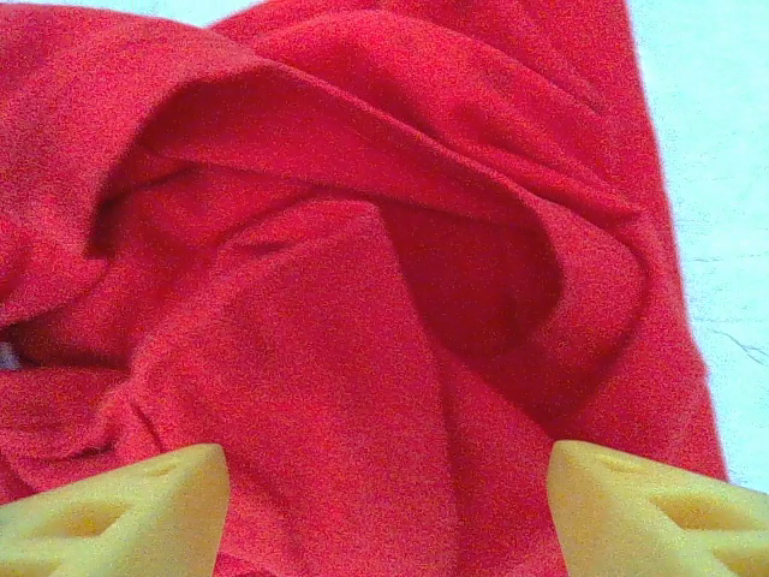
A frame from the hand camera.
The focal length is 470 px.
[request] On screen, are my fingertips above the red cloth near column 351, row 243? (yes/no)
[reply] No.
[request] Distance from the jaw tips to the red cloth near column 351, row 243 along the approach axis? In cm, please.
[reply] Only counting the approach direction, the red cloth near column 351, row 243 is forward of the fingertip plane by 6.0 centimeters.
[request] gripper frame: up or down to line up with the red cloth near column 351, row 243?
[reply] For pointing at the red cloth near column 351, row 243, the required vertical shift in the end effector's frame is up.
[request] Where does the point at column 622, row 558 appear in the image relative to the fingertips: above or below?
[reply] In the image, the point at column 622, row 558 is below the fingertips.
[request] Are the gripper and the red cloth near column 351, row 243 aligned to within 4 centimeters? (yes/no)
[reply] Yes.
